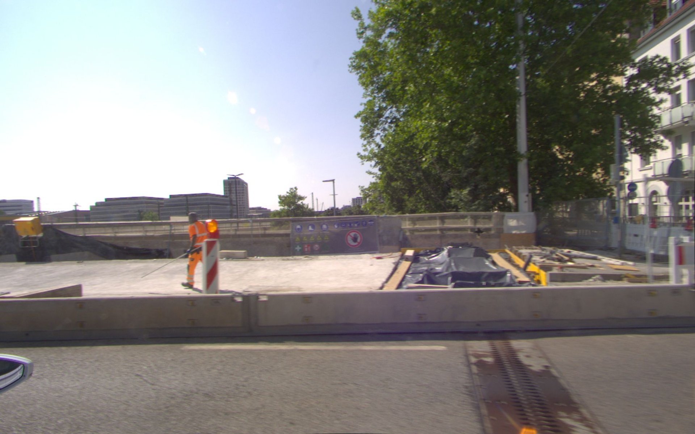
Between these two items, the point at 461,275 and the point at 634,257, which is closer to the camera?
the point at 461,275

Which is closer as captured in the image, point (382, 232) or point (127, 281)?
point (127, 281)

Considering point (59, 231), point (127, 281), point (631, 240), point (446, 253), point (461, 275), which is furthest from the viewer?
point (59, 231)

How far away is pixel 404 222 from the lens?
1413 cm

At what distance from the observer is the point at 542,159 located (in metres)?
14.2

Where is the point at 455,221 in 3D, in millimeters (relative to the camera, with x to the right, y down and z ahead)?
(4915, -72, 16249)

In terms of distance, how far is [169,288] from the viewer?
8514 millimetres

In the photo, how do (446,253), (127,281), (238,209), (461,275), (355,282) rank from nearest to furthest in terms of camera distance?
(461,275), (355,282), (127,281), (446,253), (238,209)

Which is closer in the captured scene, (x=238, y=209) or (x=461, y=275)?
(x=461, y=275)

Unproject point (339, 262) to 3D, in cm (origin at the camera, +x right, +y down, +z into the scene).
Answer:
(-27, 121, 1143)

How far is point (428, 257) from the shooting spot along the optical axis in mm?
11723

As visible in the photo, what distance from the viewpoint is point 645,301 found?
459 centimetres

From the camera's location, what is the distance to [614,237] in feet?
44.2

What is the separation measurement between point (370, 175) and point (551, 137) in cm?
912

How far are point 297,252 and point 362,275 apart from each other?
17.2 ft

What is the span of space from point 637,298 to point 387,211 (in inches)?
465

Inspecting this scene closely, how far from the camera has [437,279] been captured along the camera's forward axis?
7930mm

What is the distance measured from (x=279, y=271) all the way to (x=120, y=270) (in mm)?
5246

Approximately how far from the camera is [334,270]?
33.1ft

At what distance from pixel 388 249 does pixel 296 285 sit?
6.38m

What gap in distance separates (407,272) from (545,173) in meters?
9.10

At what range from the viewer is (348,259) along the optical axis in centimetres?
1200

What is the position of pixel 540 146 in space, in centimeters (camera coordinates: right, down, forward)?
(934, -360, 1722)
